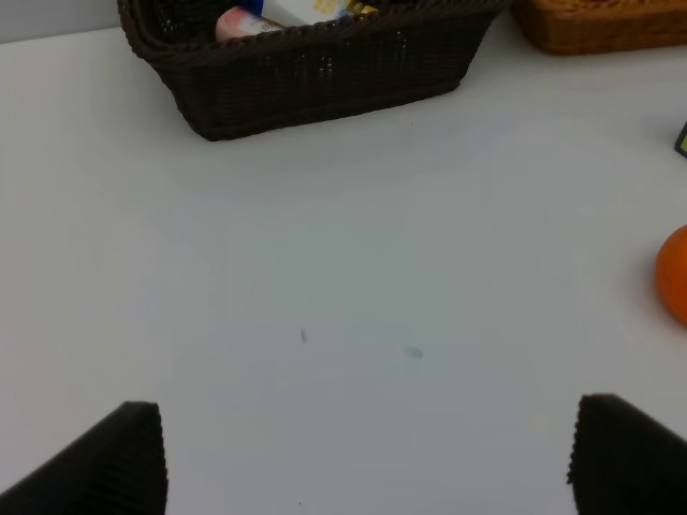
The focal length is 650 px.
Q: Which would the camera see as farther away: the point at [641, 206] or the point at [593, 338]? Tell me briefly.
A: The point at [641, 206] is deeper.
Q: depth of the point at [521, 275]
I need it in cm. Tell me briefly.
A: Looks like 46.1 cm.
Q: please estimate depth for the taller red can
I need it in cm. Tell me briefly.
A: I don't see the taller red can anywhere in the frame.
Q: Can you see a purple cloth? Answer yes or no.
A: no
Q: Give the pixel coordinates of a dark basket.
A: [310, 81]
